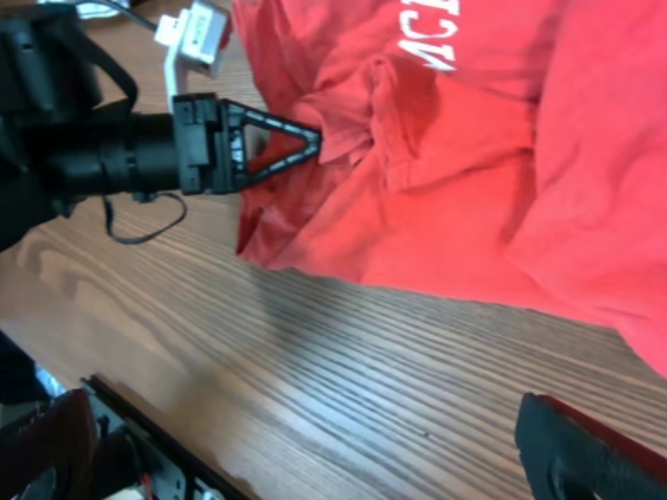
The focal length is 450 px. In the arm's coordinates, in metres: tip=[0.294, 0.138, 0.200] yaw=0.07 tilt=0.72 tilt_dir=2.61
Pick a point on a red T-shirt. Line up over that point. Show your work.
Red T-shirt: at (534, 179)
Where the gripper would land: (525, 296)
Offset right in the picture ~ 0.004 m
Offset up in the picture ~ 0.068 m
Picture right, in the arm's axes = (cos(yaw), sin(yaw)) = (cos(0.07), sin(0.07)) = (0.998, 0.070)
Picture up, in the arm's axes = (-sin(yaw), cos(yaw)) = (-0.070, 0.998)
Move = offset right * picture right + offset up * picture up = 0.004 * (0.998, 0.070) + 0.068 * (-0.070, 0.998) = (-0.001, 0.068) m
New position = tip + move = (0.294, 0.138) + (-0.001, 0.068) = (0.293, 0.206) m
Distance to move = sqrt((-0.001)**2 + 0.068**2) = 0.068 m
Lined up before the move (within 0.02 m)? 0.068 >= 0.02, so no
